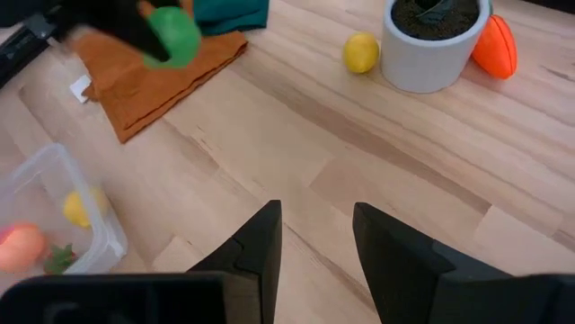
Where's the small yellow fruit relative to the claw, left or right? right
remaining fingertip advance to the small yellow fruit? 10.3 inches
